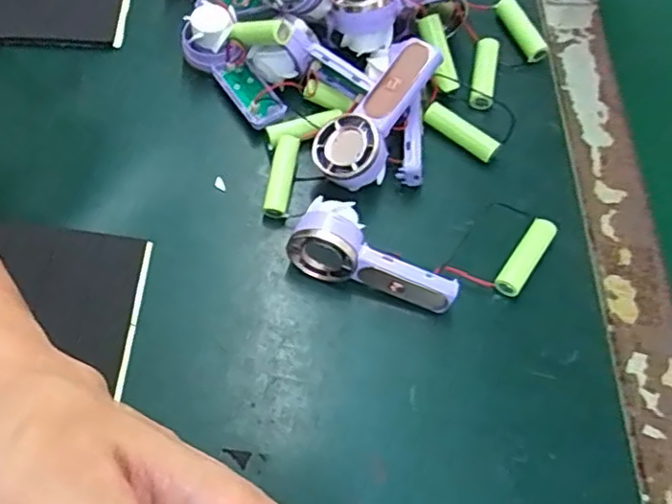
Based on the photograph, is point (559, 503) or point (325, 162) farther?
point (325, 162)

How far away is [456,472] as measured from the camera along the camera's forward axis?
327 mm

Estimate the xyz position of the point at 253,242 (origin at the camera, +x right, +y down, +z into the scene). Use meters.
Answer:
(-0.049, -0.005, 0.375)

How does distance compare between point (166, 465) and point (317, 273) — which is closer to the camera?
point (166, 465)

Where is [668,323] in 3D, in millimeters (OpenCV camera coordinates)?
(186, 40, 378)

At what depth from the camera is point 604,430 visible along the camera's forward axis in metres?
0.347

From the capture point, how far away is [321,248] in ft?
1.129

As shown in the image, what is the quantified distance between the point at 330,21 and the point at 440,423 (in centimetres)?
26.3

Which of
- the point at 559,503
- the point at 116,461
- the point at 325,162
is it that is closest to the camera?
the point at 116,461

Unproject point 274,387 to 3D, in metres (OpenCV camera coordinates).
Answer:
(-0.033, 0.072, 0.334)

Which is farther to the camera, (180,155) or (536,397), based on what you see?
(180,155)

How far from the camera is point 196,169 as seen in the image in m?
0.396

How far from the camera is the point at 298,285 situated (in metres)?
0.365

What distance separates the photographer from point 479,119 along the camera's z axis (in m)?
0.429

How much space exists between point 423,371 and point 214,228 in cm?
14.6

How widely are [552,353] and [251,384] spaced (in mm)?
165

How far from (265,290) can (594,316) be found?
0.611 feet

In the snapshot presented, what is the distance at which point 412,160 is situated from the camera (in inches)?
15.10

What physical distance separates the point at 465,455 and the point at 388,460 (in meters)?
0.040

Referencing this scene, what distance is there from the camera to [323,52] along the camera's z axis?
399 millimetres

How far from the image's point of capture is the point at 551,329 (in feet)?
1.200

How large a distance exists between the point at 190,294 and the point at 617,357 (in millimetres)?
239

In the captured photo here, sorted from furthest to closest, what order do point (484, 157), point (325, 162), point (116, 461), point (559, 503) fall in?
point (484, 157) → point (325, 162) → point (559, 503) → point (116, 461)
